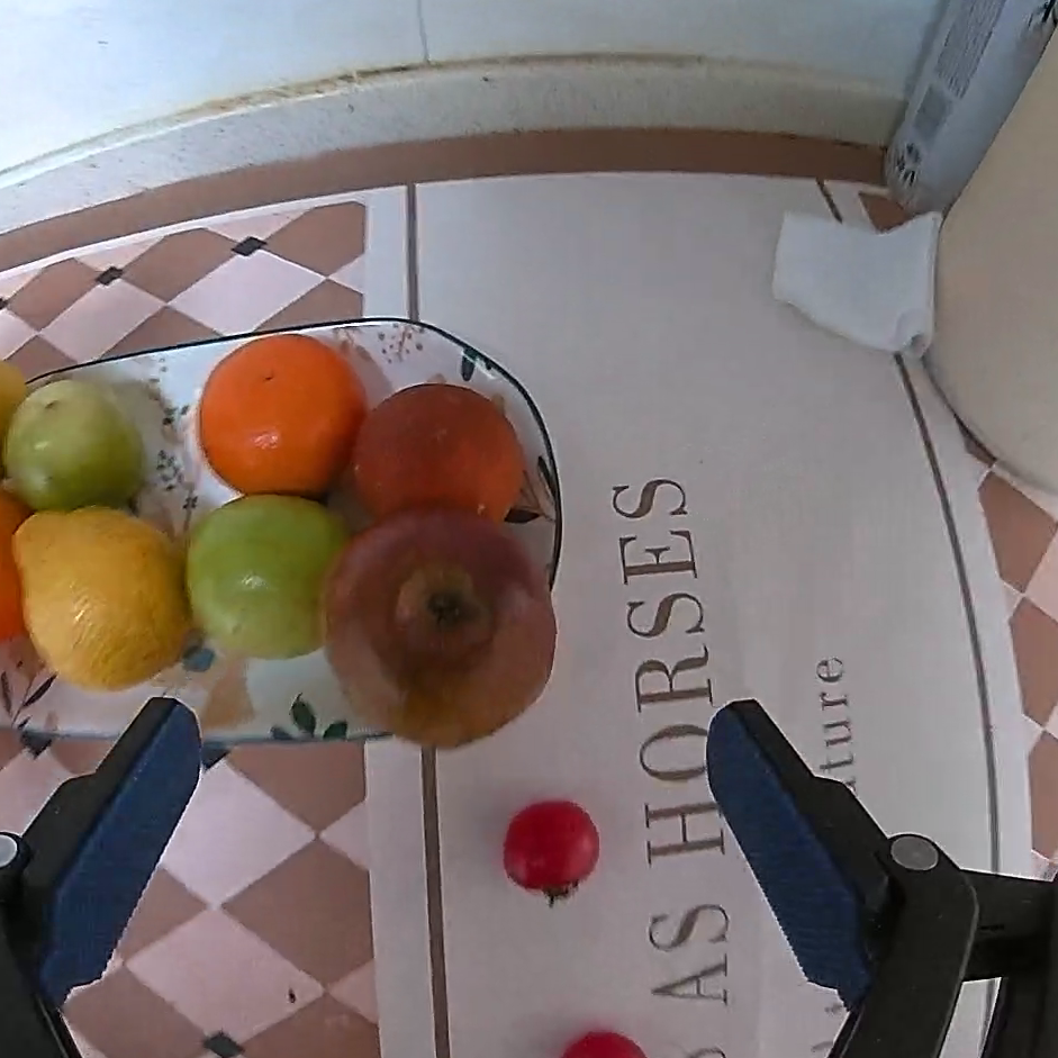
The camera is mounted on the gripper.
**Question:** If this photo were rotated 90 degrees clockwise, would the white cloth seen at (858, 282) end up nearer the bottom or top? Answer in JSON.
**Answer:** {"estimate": "bottom"}

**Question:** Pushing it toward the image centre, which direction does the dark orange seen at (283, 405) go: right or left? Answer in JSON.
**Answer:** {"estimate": "right"}

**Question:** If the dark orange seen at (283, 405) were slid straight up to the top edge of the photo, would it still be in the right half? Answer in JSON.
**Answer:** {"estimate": "no"}

